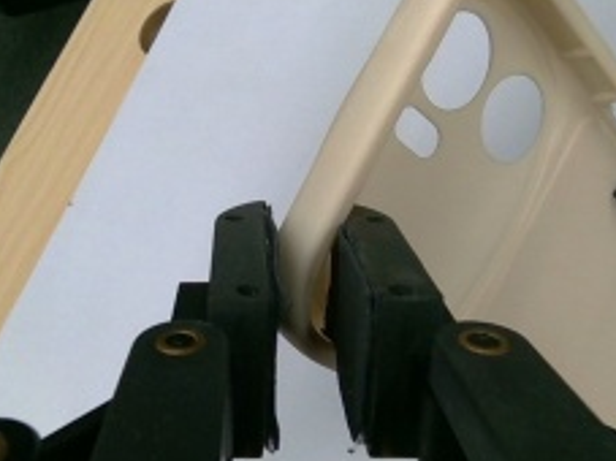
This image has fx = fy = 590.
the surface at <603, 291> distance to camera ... 18 cm
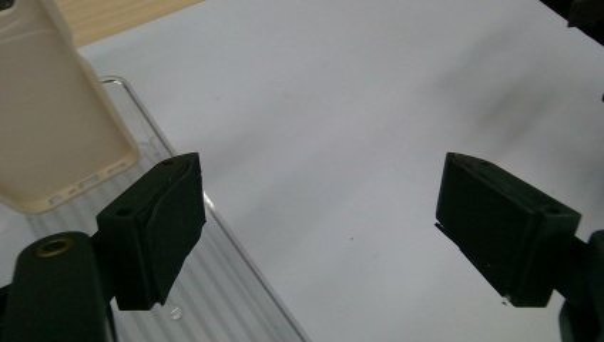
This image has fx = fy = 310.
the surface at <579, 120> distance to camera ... 35 cm
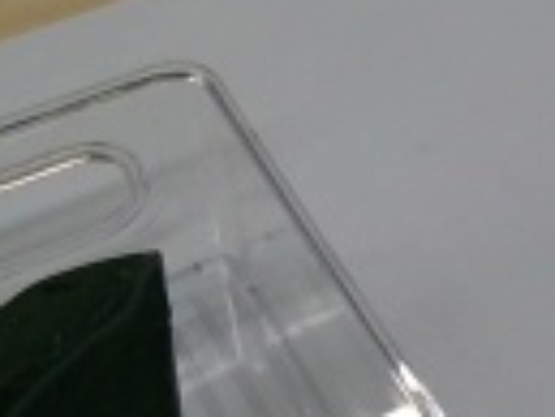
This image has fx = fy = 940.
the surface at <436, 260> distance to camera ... 28 cm
